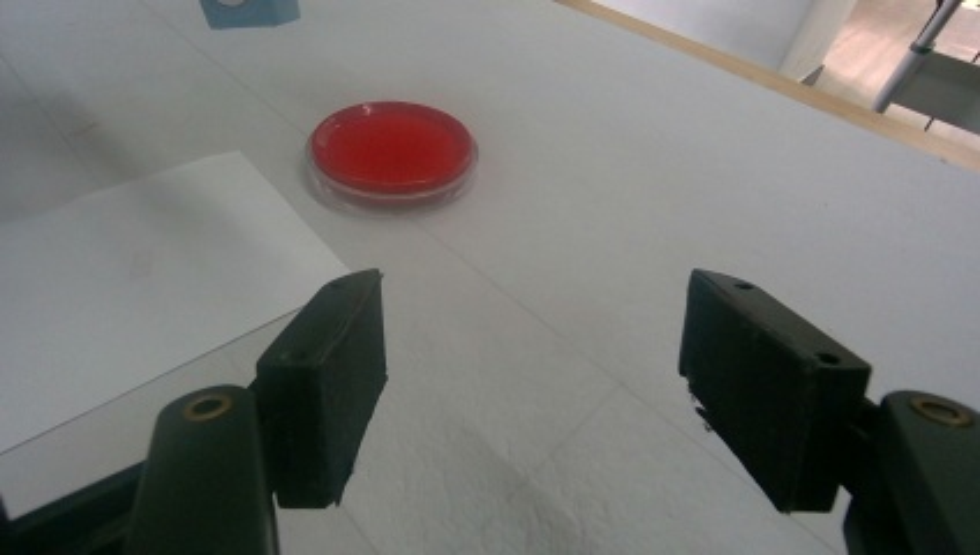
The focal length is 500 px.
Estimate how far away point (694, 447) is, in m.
0.160
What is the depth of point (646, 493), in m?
0.148
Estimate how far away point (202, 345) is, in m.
0.166
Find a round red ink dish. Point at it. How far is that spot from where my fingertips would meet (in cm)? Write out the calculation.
Where the fingertips would meet: at (528, 306), depth ≈ 11.2 cm
Round red ink dish: at (394, 149), depth ≈ 23.7 cm
Forward = object depth - fingertip depth = 23.7 - 11.2 = 12.5 cm
Right of the fingertips ≈ -5.4 cm
Down from the fingertips ≈ -6.7 cm
Distance = √(forward² + right² + down²) = √(12.5² + (-5.4)² + (-6.7)²) = 15.2 cm
